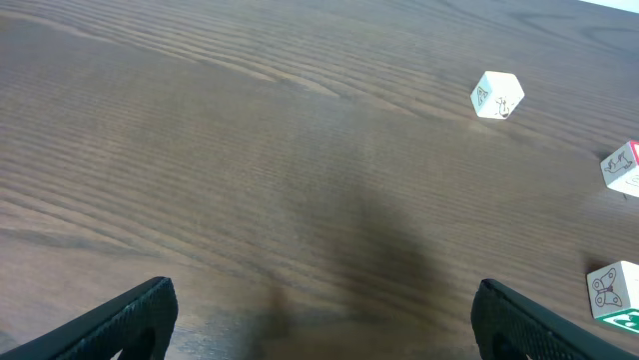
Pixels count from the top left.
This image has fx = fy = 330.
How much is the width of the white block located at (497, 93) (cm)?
Approx. 3.9 centimetres.

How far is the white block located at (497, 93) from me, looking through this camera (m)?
Approx. 0.286 metres.

